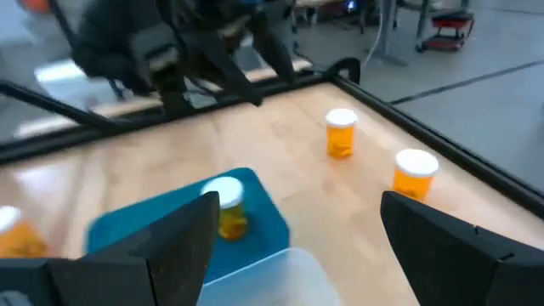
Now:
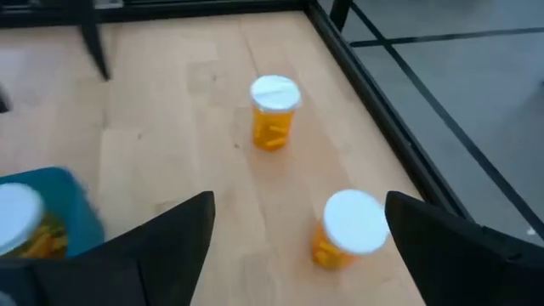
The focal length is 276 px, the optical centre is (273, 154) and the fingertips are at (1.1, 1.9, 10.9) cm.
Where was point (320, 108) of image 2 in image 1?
[367, 133]
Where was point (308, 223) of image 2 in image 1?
[384, 188]
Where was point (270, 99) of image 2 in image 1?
[338, 119]
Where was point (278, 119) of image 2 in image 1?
[344, 135]
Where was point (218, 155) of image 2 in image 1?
[310, 166]
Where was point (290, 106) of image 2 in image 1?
[353, 121]
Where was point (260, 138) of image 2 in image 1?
[335, 151]
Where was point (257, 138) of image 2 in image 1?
[332, 153]
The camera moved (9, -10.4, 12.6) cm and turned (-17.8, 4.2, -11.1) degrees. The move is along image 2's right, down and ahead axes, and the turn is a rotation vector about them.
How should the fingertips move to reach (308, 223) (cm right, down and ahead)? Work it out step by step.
Same point in image 1: (384, 188)
Lens distortion: small
With the camera's turn undone = (384, 188) rotated by (17.8, -4.2, 11.1) degrees = (361, 121)
Disparity in y = 121 − 223 = -102 px
Pixels from centre = 121 − 154 = -33 px
Depth = (focal length × move down − pixels from centre × move ahead) ÷ disparity = (276 × (-10.4) − (-33) × 12.6) ÷ (-102) = (-2870.4 − (-415.8)) ÷ (-102) = -2454.6 ÷ (-102) = 24.1 cm
Right of the camera = (x − centre x) × depth ÷ focal length = (308 − 273) × 24.1 ÷ 276 = 3.1 cm
Down from the camera = (y − centre y) × depth ÷ focal length = (223 − 154) × 24.1 ÷ 276 = 6.0 cm
Offset = (right, down, depth) − fingertips = (3.1, 6.0, 24.1) − (1.1, 1.9, 10.9) = (2.0, 4.1, 13.2) cm
Would the fingertips close on that exact spot? no
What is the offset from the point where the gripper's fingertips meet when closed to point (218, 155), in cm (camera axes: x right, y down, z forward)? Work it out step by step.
Same point in image 1: (310, 166)
Lens distortion: small
With the camera's turn undone = (310, 166) rotated by (17.8, -4.2, 11.1) degrees = (296, 84)
Disparity in x = 296 − 218 = 78 px
Pixels from centre = 296 − 273 = 23 px
Depth = (focal length × move right − pixels from centre × move ahead) ÷ disparity = (276 × 9 − 23 × 12.6) ÷ 78 = (2484 − 289.8) ÷ 78 = 2194.2 ÷ 78 = 28.1 cm
Right of the camera = (x − centre x) × depth ÷ focal length = (218 − 273) × 28.1 ÷ 276 = -5.6 cm
Down from the camera = (y − centre y) × depth ÷ focal length = (155 − 154) × 28.1 ÷ 276 = 0.1 cm
Offset = (right, down, depth) − fingertips = (-5.6, 0.1, 28.1) − (1.1, 1.9, 10.9) = (-6.7, -1.8, 17.2) cm
Would the fingertips close on that exact spot? no
